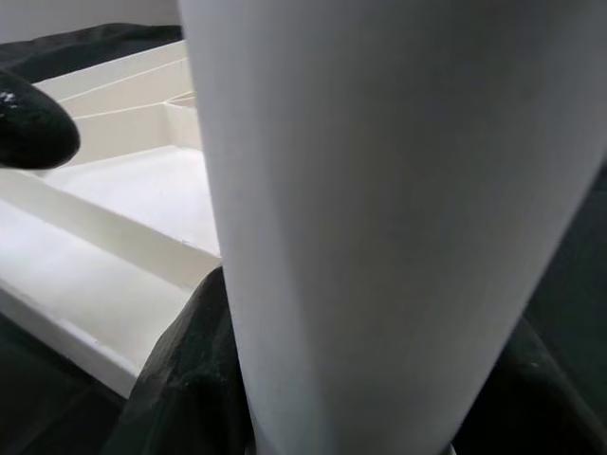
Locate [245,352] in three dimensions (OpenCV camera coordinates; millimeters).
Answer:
(-9, 20, 60)

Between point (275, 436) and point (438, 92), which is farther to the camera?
point (275, 436)

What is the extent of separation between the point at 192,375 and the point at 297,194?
0.105ft

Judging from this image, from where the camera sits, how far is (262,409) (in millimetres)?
62

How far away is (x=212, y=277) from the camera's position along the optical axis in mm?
76

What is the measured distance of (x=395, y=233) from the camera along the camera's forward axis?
0.049 metres

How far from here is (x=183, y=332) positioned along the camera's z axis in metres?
0.063

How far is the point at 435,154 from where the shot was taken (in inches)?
1.71

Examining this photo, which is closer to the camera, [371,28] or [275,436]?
[371,28]

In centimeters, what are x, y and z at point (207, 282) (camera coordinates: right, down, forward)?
(-1.9, 1.2, 7.5)

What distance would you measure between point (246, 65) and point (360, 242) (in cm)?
2.6

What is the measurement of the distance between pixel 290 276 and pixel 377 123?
0.024m

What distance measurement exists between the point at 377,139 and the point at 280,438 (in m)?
0.050

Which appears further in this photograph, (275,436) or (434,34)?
(275,436)

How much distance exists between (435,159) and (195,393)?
0.154 feet

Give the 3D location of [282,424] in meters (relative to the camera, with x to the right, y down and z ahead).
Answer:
(-0.003, 0.032, 0.060)

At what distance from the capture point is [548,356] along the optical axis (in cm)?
6.0

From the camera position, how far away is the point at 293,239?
2.06 inches

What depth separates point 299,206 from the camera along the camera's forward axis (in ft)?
0.164

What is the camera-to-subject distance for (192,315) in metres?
0.066
